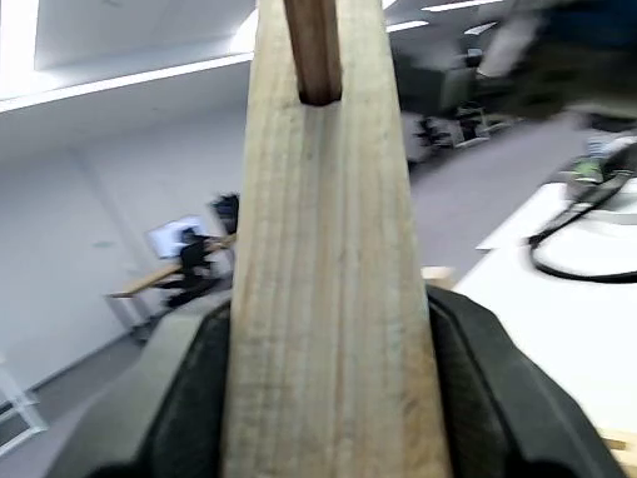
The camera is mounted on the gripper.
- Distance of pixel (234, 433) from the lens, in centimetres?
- ~6.6 cm
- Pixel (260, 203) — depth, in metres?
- ~0.090 m
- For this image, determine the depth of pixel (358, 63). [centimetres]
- ~10.8 cm
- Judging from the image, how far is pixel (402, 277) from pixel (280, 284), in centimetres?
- ~2.6 cm
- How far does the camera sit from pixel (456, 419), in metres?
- ~0.064 m
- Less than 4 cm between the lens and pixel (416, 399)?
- No
